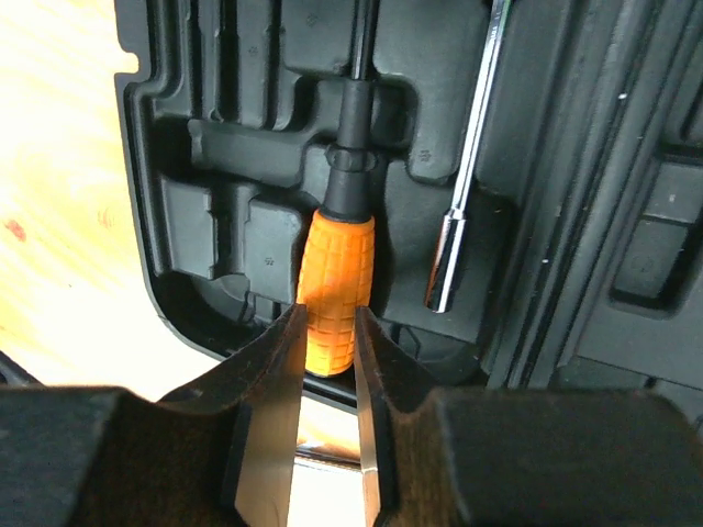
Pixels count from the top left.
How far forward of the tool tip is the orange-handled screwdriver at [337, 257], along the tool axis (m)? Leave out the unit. 0.010
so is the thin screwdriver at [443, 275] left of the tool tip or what Nope
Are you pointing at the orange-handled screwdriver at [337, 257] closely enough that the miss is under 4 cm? Yep
